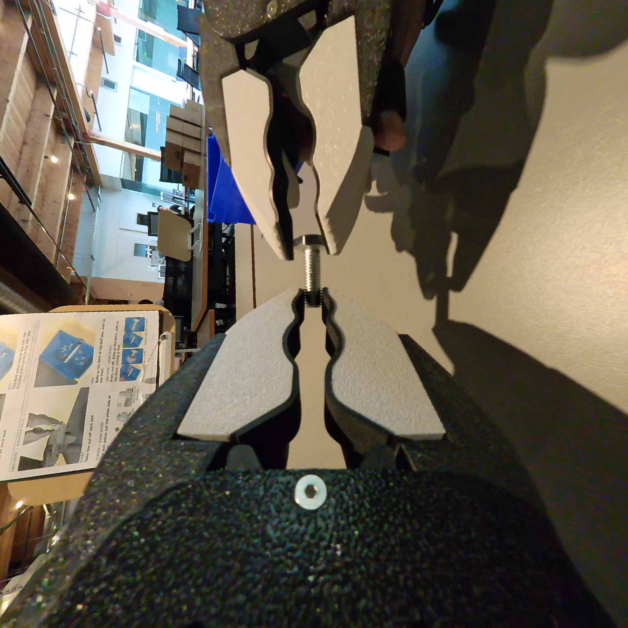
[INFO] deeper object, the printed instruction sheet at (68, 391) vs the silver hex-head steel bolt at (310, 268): the printed instruction sheet
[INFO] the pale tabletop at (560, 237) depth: 12.1 cm
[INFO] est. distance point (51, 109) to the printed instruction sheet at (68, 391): 724.7 cm
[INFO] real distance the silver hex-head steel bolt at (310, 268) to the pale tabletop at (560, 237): 11.7 cm
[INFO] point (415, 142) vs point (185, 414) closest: point (185, 414)
